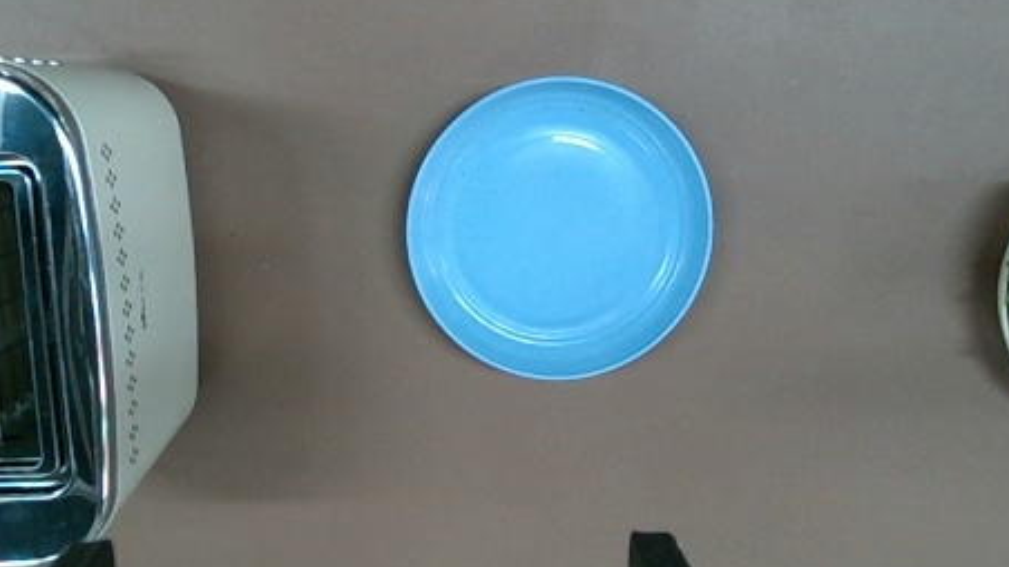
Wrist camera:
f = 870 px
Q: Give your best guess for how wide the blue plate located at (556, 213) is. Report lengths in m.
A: Close to 0.198 metres.
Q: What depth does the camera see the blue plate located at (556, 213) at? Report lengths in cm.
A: Estimated at 57.4 centimetres.
